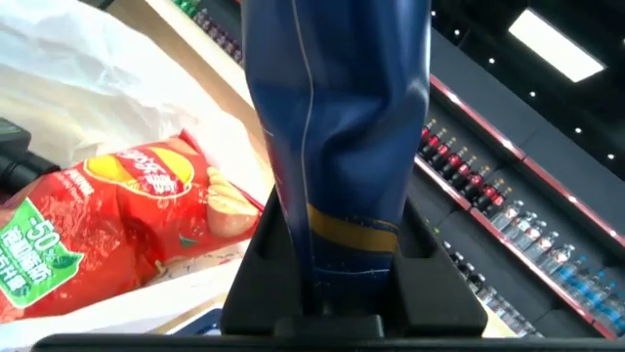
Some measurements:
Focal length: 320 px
[request] how far away is the blue pouch near <336, 127> from the camera in this shot
[reply] about 5.2 cm
[request] From where the camera stands, is the red chip bag near <107, 230> or the spot at pixel <240, 200> closer?
[reply] the red chip bag near <107, 230>
[request] From where this photo was taken, how far away is the spot at pixel <42, 43>?
[reply] about 25.5 cm
